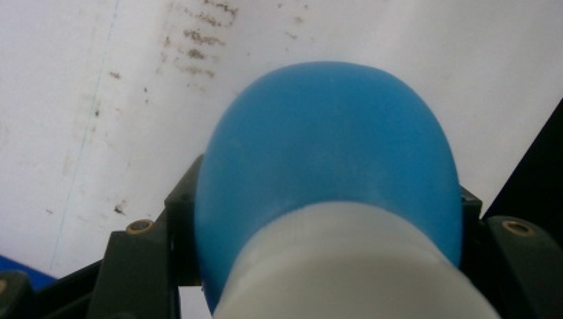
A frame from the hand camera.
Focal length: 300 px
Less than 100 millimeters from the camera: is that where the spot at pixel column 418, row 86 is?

No.

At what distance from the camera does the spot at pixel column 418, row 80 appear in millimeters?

About 201 millimeters.

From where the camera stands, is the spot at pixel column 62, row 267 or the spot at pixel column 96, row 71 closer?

The spot at pixel column 96, row 71.

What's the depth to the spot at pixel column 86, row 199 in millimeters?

About 232 millimeters.

